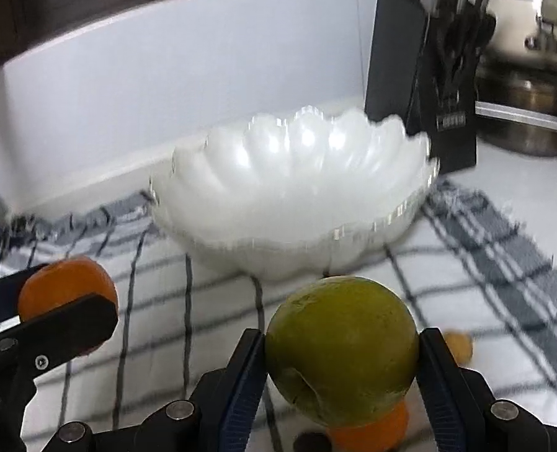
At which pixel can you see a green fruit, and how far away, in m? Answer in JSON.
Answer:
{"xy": [342, 353], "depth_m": 0.097}

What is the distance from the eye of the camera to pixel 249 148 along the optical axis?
479 millimetres

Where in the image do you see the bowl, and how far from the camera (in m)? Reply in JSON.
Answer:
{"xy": [297, 190], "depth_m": 0.441}

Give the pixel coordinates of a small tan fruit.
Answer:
[460, 345]

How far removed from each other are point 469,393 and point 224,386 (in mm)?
61

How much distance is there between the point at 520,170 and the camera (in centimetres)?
41.5

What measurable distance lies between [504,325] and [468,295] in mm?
41

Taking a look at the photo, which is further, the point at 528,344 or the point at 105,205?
the point at 105,205

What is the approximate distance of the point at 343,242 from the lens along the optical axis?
264 millimetres

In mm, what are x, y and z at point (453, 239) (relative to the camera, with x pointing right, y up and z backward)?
(162, -12, -332)

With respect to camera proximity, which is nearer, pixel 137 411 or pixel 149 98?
pixel 137 411

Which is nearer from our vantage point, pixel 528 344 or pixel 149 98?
pixel 528 344

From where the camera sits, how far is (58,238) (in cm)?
46.0

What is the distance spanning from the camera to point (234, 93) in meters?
0.51

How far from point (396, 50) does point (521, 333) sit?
12.77 inches

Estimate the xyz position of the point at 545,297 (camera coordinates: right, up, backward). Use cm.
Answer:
(20.9, -5.7, -24.6)

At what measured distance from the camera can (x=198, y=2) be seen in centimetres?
42.7

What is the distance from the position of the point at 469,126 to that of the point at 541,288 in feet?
0.76

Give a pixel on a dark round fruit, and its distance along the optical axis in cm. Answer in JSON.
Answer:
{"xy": [312, 448], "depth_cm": 19.5}

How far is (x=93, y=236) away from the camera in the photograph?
0.46 metres

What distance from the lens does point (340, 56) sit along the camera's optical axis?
1.689 ft
